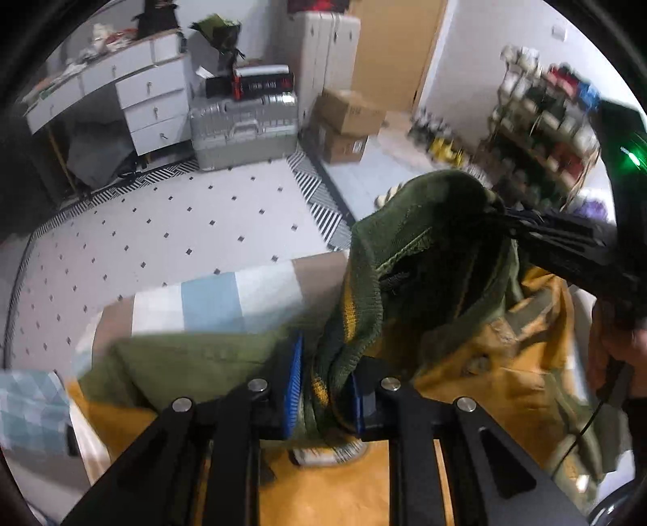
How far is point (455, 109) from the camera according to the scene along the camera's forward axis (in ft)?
4.754

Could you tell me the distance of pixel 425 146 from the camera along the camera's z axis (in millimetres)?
1362

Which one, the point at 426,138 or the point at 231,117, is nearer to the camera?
the point at 231,117

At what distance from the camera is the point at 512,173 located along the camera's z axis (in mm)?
1027

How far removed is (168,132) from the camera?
0.961 m

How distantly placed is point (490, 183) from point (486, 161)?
187mm

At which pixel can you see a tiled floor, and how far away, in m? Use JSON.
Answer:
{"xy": [182, 227], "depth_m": 0.898}

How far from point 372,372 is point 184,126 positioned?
1.416 m

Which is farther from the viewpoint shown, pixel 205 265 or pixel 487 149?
pixel 487 149

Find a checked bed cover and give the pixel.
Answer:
[210,304]

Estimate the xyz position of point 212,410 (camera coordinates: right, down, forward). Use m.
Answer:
(-0.036, 0.043, 0.066)

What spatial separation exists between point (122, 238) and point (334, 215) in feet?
3.189

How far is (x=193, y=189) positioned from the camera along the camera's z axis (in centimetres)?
102.0

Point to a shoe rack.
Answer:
[546,134]

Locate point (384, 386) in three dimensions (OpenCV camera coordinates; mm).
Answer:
(19, 36, 73)

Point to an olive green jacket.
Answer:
(194, 364)

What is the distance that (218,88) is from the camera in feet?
2.686

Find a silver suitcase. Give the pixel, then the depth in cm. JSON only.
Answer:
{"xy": [243, 134], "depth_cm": 93.9}

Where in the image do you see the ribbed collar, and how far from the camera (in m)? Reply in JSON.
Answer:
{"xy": [356, 324], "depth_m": 0.086}

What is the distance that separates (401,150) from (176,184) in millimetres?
1279

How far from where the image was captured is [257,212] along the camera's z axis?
95.5cm

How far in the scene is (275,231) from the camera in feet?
2.971
